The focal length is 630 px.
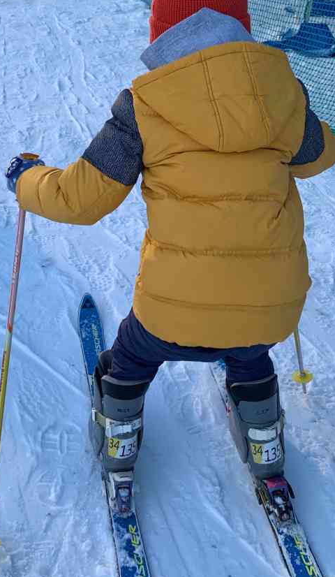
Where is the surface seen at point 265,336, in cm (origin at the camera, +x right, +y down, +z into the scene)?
(28, 13, 180)

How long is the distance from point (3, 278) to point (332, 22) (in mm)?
6845

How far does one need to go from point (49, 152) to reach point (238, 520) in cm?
339

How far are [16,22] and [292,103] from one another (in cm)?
726

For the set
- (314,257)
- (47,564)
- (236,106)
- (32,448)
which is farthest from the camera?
(314,257)

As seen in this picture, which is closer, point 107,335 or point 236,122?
point 236,122

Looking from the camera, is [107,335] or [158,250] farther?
[107,335]

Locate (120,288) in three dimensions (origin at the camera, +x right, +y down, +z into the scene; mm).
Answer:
(-250, 0, 3379)

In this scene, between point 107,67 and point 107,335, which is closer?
point 107,335

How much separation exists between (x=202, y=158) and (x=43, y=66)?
550 cm

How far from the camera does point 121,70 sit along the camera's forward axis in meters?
6.55

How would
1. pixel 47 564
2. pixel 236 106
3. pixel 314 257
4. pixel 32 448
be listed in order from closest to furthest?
1. pixel 236 106
2. pixel 47 564
3. pixel 32 448
4. pixel 314 257

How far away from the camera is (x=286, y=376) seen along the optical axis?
9.22 ft

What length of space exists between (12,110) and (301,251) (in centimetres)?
424

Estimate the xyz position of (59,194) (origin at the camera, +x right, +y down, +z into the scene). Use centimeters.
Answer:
(-29, -25, 170)

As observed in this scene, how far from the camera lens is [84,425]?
8.26ft

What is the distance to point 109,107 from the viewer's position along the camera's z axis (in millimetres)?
5603

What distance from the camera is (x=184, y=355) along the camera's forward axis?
74.7 inches

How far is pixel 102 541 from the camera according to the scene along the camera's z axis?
2.09 meters

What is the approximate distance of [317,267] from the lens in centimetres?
358

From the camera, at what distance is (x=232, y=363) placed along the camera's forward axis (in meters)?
2.11

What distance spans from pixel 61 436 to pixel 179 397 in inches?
20.5

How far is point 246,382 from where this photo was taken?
6.90ft
